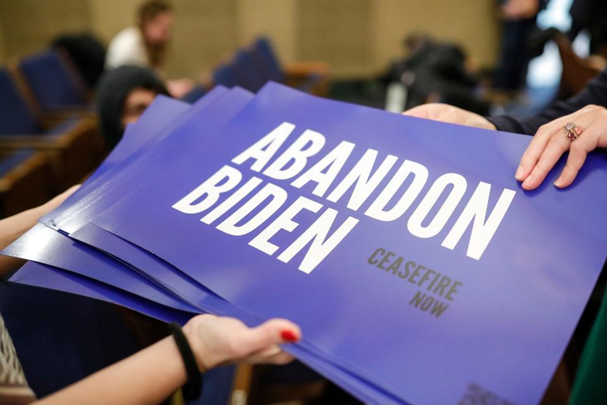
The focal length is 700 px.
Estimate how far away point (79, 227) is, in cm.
126.9
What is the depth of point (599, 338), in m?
1.182
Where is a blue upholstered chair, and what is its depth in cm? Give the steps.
Position in the image: (54, 81)
Edge pixels: (26, 57), (85, 107)
Size in pixels = √((85 - 26)² + (107 - 57)²) = 77 px
Physical size ≈ 45.4 cm
Depth = focal length · physical size / size in pixels = 700 · 45.4 / 77 = 412.7 cm
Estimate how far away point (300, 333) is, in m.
1.139
